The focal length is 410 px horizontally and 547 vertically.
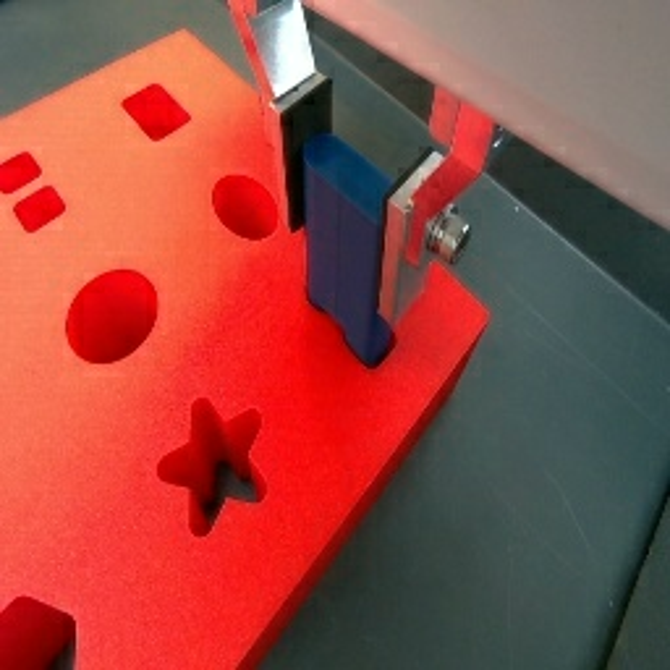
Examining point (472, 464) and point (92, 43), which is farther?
point (92, 43)

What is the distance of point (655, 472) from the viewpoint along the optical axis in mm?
211

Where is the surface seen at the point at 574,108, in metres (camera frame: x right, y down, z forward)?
(0.042, -0.029, 0.069)

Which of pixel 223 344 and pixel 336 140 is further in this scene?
pixel 223 344

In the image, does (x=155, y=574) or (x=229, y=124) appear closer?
(x=155, y=574)

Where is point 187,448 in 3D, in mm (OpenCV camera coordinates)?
(-51, 31, 149)

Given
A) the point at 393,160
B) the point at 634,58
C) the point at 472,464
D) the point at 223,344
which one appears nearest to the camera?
the point at 634,58

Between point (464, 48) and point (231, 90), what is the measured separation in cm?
18.8

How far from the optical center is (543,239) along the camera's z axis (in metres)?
0.275

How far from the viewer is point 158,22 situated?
347 mm

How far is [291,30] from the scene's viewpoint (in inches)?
4.82

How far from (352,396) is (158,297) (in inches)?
3.43

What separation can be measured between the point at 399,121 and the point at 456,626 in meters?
0.261

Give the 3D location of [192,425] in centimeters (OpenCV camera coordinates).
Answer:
(-5.0, 2.5, 15.1)

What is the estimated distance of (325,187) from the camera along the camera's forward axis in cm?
12.9

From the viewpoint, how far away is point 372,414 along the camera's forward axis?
157 mm

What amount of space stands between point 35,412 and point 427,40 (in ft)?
0.514

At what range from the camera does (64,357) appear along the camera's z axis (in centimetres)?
15.7

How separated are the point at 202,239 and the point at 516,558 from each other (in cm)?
18.2

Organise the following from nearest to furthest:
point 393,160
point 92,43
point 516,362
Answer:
point 516,362, point 393,160, point 92,43

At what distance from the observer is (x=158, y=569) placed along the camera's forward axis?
0.423 ft

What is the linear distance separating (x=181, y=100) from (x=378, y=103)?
16.1 centimetres

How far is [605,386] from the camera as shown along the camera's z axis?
9.09 inches
